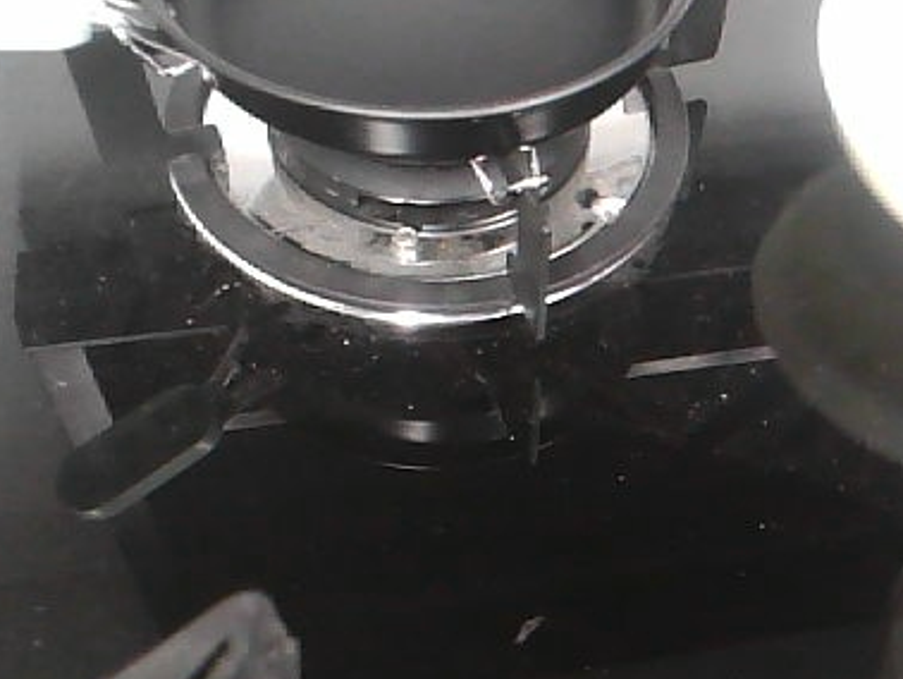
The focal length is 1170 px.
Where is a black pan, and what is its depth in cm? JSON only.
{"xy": [385, 29], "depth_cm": 34.3}
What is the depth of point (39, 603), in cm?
30.6
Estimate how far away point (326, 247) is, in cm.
37.1
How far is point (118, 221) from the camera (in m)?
0.39
